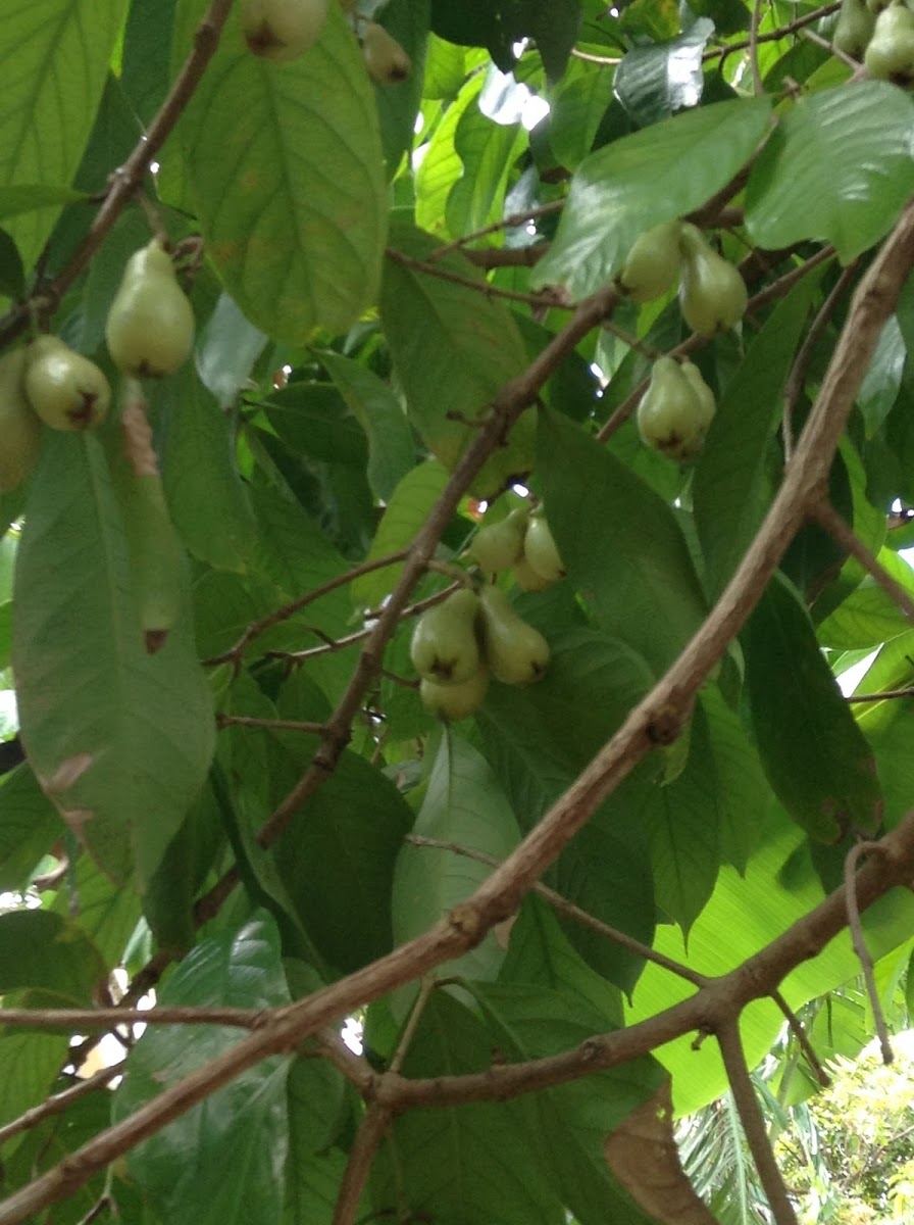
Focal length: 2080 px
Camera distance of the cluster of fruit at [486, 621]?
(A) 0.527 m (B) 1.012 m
B
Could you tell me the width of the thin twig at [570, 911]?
0.005 m
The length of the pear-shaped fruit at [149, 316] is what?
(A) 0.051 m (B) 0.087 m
A
